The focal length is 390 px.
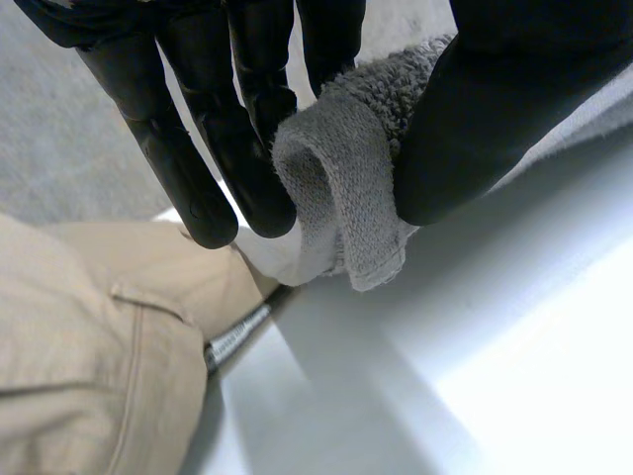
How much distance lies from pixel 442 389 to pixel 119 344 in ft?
0.527

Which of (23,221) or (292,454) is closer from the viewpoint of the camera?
(292,454)

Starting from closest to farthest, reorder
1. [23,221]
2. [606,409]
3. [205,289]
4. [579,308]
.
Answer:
[606,409], [579,308], [205,289], [23,221]

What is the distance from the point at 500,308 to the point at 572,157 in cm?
15.4

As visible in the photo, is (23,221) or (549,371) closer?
(549,371)

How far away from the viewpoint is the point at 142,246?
1.079 feet

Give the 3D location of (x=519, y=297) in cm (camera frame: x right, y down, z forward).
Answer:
(11.5, 3.2, 21.9)

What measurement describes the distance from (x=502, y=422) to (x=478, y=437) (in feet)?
0.044

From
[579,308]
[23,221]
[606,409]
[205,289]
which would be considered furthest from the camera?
[23,221]

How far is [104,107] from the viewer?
1.831 feet

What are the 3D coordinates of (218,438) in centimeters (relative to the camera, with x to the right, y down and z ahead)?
(-5.7, 11.4, 22.1)

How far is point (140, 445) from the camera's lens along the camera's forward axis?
166mm

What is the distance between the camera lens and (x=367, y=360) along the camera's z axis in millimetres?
225

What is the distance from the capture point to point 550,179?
284 millimetres

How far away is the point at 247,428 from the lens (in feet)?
0.720

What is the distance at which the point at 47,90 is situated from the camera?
0.525m

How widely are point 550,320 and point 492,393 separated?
0.171ft

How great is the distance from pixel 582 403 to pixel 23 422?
9.02 inches

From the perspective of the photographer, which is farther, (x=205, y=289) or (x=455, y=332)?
(x=205, y=289)

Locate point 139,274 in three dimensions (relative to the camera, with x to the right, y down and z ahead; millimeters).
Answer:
(-131, 25, 285)

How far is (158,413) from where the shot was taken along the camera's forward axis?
178mm

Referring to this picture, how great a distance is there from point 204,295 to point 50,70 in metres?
0.452

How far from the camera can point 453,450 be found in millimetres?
171
